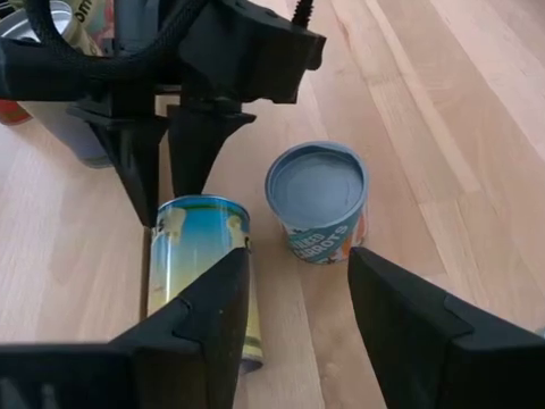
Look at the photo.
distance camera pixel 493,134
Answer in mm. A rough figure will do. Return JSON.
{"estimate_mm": 285}
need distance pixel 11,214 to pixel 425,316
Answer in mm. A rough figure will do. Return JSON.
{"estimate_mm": 325}
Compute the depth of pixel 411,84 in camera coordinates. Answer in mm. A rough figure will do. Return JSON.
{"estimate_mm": 331}
